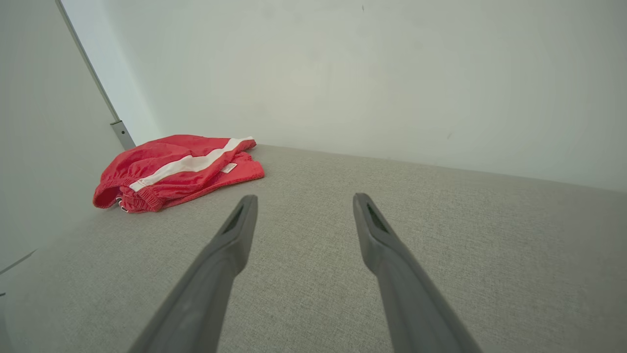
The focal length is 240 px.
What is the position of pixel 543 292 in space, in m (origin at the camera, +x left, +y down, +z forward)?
(-0.184, 0.079, 0.184)

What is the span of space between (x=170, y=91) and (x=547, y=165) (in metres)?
1.10

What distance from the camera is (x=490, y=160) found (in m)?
0.47

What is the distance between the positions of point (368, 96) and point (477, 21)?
221mm

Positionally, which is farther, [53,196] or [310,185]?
[53,196]

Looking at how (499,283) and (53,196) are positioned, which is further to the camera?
(53,196)

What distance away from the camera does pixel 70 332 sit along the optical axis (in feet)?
0.78

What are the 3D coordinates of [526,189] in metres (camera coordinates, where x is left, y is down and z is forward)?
(-0.266, -0.007, 0.293)

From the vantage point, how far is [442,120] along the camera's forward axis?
47.9cm

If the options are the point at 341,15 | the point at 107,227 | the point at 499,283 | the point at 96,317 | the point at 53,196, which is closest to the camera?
the point at 499,283

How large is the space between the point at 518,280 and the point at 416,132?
0.39 metres

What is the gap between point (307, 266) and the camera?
9.40 inches

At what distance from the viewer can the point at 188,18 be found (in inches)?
25.56

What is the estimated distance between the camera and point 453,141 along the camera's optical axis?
1.599ft

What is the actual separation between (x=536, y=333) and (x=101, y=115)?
4.077ft

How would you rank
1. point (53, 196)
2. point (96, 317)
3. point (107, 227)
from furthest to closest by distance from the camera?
point (53, 196)
point (107, 227)
point (96, 317)

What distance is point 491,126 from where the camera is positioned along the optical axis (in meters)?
0.44

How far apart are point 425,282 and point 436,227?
21.4 cm

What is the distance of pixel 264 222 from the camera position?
0.990 ft

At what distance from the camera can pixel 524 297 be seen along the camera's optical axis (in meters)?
0.18

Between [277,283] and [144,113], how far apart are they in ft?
3.65

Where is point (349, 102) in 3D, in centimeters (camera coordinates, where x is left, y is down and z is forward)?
(-7.8, -21.7, 55.3)

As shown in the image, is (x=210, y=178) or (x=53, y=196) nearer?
(x=210, y=178)
